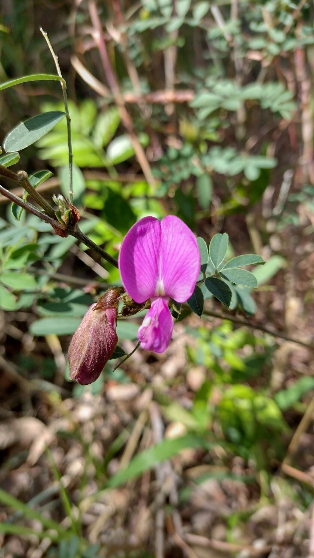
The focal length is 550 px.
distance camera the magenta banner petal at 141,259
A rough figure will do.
13 centimetres
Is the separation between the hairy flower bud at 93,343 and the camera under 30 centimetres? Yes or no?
yes
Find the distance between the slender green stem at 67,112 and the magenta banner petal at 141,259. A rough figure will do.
4 centimetres
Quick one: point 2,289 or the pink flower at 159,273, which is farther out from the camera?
point 2,289
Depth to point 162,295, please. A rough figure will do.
13 centimetres
